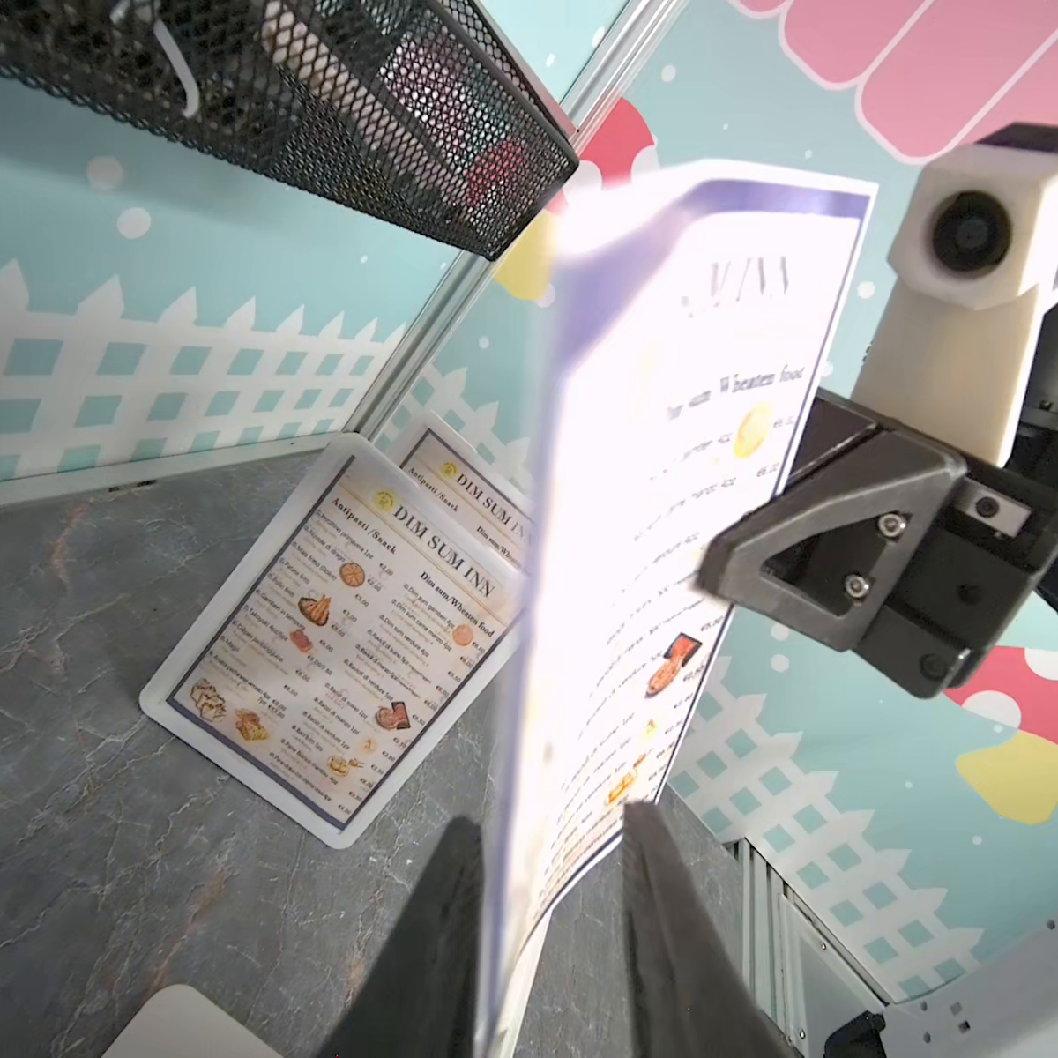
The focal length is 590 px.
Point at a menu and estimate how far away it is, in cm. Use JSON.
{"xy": [346, 644], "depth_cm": 38.4}
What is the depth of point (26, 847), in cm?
30.3
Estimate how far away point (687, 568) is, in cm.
14.9
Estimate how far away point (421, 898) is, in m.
0.073
